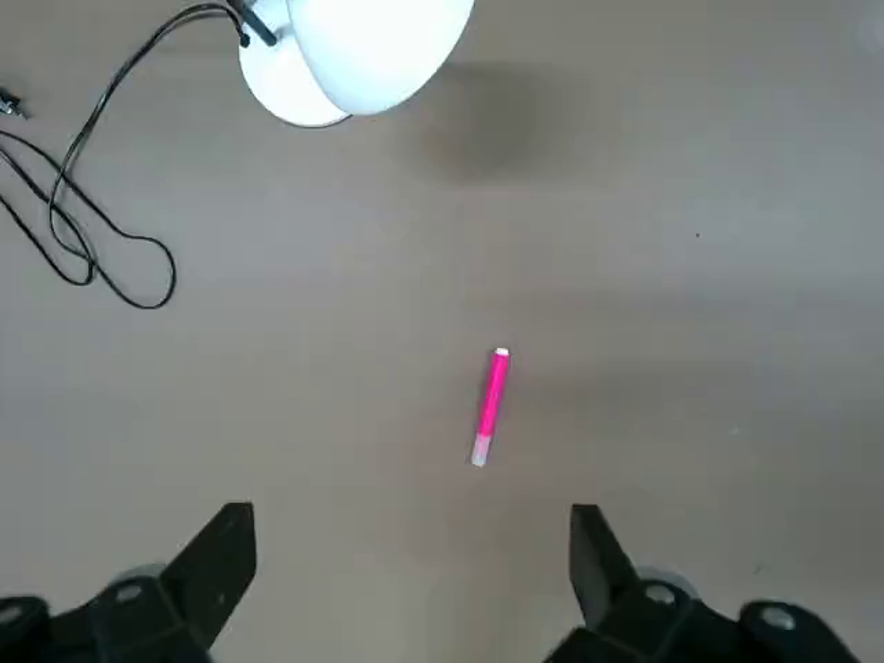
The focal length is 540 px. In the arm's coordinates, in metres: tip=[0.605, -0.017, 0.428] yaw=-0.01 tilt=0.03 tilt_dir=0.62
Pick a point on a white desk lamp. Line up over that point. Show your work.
White desk lamp: pixel (346, 58)
Where the gripper would land: (433, 343)
Gap right in the picture: about -0.041 m
Gap up in the picture: about 0.185 m
Picture right, in the arm's axes = (cos(yaw), sin(yaw)) = (cos(-0.01), sin(-0.01)) = (1.000, -0.010)
Picture up, in the arm's axes = (-sin(yaw), cos(yaw)) = (0.010, 1.000)
Move = gap right * picture right + gap up * picture up = -0.041 * (1.000, -0.010) + 0.185 * (0.010, 1.000) = (-0.039, 0.185) m
New position = tip + move = (0.605, -0.017) + (-0.039, 0.185) = (0.566, 0.168) m
Distance to move = sqrt((-0.039)^2 + 0.185^2) = 0.189 m
Already lined up (within 0.02 m)? 0.189 >= 0.02, so no
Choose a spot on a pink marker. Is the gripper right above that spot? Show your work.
Pink marker: pixel (502, 355)
Where the gripper would land: (433, 343)
Gap right in the picture: about 0.074 m
Gap up in the picture: about -0.013 m
Picture right, in the arm's axes = (cos(yaw), sin(yaw)) = (cos(-0.01), sin(-0.01)) = (1.000, -0.010)
Picture up, in the arm's axes = (-sin(yaw), cos(yaw)) = (0.010, 1.000)
Move = gap right * picture right + gap up * picture up = 0.074 * (1.000, -0.010) + (-0.013) * (0.010, 1.000) = (0.074, -0.014) m
New position = tip + move = (0.605, -0.017) + (0.074, -0.014) = (0.679, -0.031) m
Distance to move = sqrt(0.074^2 + (-0.014)^2) = 0.075 m
Lined up (within 0.02 m)? 0.075 >= 0.02, so no
